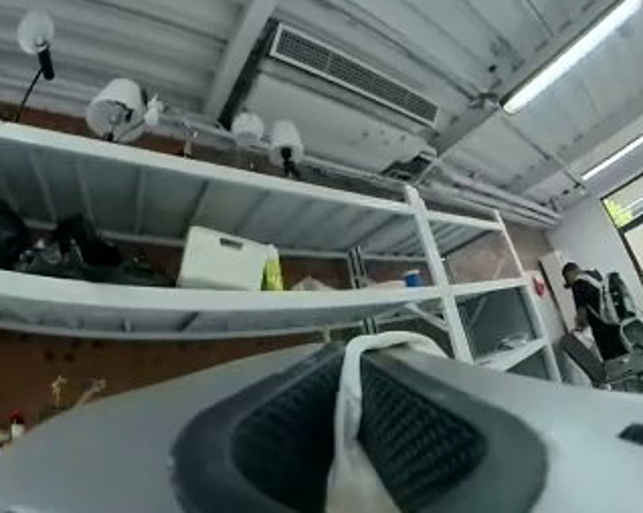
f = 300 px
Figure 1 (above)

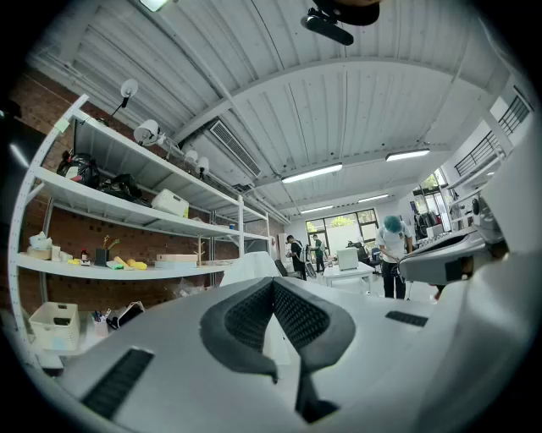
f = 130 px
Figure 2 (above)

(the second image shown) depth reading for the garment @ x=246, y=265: 0.53 meters.
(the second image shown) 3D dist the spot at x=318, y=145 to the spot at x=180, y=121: 2.22 meters.
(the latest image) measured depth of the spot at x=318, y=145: 2.06 meters.
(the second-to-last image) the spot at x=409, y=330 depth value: 1.99 meters.
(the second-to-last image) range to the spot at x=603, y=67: 1.72 meters.
